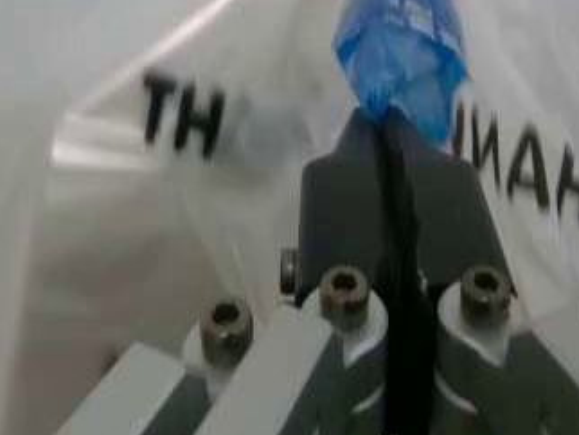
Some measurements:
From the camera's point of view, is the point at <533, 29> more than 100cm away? No
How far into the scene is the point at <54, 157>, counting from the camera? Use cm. 36.4cm
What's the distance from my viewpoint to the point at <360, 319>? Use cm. 8.9cm
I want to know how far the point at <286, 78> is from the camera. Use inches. 15.7in
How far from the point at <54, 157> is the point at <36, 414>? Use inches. 5.2in
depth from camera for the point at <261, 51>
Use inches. 15.3in
